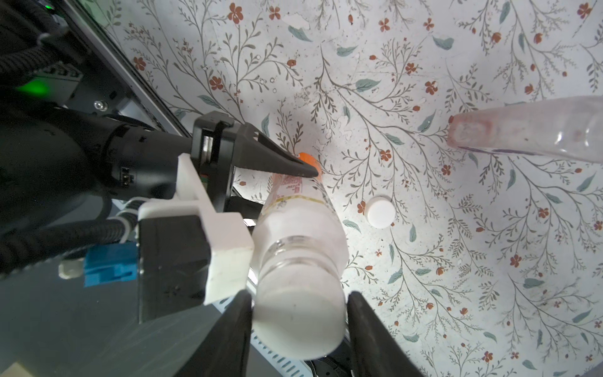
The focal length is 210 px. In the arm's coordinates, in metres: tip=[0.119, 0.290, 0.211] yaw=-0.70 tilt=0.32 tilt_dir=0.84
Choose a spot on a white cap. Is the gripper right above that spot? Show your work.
White cap: pixel (298, 323)
Going straight down, the gripper lands at: (300, 304)
Error right in the picture ≈ 0.000 m
Error up in the picture ≈ -0.001 m
Picture right, in the arm's axes = (cos(yaw), sin(yaw)) = (cos(-0.70), sin(-0.70)) = (0.765, -0.644)
Picture up, in the arm's axes = (-sin(yaw), cos(yaw)) = (0.644, 0.765)
Move = error right × picture right + error up × picture up = 0.000 × (0.765, -0.644) + (-0.001) × (0.644, 0.765) = (-0.001, -0.001) m
Goal = tip + move = (0.119, 0.290) + (-0.001, -0.001) = (0.118, 0.289) m
Length of the move = √((-0.001)² + (-0.001)²) = 0.001 m
Lined up (within 0.02 m)? 0.001 < 0.02, so yes
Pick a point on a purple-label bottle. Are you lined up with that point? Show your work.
Purple-label bottle: pixel (522, 131)
Going straight down, the gripper lands at: (300, 304)
Error right in the picture ≈ 0.193 m
Error up in the picture ≈ 0.081 m
Picture right, in the arm's axes = (cos(yaw), sin(yaw)) = (cos(-0.70), sin(-0.70)) = (0.765, -0.644)
Picture up, in the arm's axes = (-sin(yaw), cos(yaw)) = (0.644, 0.765)
Move = error right × picture right + error up × picture up = 0.193 × (0.765, -0.644) + 0.081 × (0.644, 0.765) = (0.200, -0.062) m
Goal = tip + move = (0.119, 0.290) + (0.200, -0.062) = (0.319, 0.228) m
Length of the move = √(0.200² + (-0.062)²) = 0.209 m
Lined up (within 0.02 m)? 0.209 ≥ 0.02, so no
